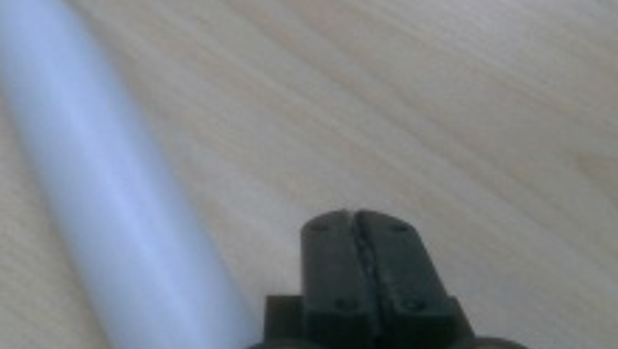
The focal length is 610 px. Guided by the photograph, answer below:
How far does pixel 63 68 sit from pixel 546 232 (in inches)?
4.55

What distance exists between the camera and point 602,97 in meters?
0.161

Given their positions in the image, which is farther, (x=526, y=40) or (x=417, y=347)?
(x=526, y=40)

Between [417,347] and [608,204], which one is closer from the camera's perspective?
[417,347]

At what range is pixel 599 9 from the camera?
0.572 feet

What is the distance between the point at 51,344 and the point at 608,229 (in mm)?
127

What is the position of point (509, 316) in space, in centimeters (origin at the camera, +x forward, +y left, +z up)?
(13.3, -4.4, -3.1)

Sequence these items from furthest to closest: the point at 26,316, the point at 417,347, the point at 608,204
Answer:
the point at 608,204, the point at 26,316, the point at 417,347

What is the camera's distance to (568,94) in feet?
0.527

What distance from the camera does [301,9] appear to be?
0.165m

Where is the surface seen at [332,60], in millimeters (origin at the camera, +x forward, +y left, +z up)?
(158, -6, 29)

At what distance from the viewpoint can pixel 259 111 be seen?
0.150 m

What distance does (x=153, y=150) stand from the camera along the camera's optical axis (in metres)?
0.123

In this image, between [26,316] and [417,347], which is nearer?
[417,347]

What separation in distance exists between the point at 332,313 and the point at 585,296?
8.5cm

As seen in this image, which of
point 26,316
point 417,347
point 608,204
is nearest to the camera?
point 417,347

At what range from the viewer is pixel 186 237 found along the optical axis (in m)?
0.099

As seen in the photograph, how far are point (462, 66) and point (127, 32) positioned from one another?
0.282 feet

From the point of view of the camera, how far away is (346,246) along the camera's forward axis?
0.302 feet

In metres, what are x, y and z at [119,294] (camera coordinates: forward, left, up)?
(0.092, 0.029, -0.018)

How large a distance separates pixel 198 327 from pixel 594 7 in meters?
0.146

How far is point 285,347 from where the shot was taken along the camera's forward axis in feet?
0.237
